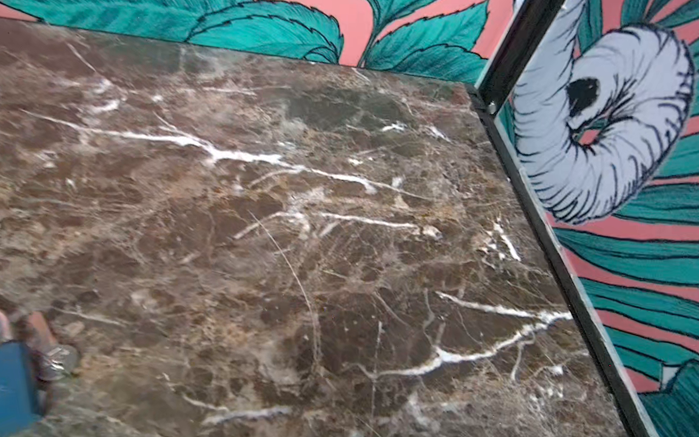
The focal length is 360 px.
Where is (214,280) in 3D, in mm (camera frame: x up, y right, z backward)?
(-40, -91, -237)

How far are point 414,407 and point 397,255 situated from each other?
0.357 feet

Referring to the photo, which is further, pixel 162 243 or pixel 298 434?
pixel 162 243

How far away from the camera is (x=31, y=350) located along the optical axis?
18.8 centimetres

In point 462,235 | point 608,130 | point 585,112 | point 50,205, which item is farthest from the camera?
point 585,112

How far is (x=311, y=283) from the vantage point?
0.252 metres

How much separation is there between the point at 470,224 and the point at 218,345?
229 mm

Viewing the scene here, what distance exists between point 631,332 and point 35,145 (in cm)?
50.8

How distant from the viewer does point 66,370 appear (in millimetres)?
185

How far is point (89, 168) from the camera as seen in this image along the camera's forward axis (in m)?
0.270

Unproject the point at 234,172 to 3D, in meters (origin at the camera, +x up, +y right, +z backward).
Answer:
(0.032, -0.094, -0.299)

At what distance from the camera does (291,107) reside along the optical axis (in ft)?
1.194

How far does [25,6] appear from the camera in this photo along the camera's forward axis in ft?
1.252

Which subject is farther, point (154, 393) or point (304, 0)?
point (304, 0)

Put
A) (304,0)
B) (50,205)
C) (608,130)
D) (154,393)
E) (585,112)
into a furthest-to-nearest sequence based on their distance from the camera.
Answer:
(304,0) > (585,112) > (608,130) > (50,205) > (154,393)

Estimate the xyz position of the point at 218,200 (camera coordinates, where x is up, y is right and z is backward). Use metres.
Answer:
(0.011, -0.101, -0.278)

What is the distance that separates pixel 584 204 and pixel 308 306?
310 mm

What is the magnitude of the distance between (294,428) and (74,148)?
252mm

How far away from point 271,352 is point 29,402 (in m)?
0.118

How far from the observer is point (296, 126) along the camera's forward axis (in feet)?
1.143

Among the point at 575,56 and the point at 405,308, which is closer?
the point at 405,308

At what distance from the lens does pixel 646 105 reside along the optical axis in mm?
324

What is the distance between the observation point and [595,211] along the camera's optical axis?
359 millimetres
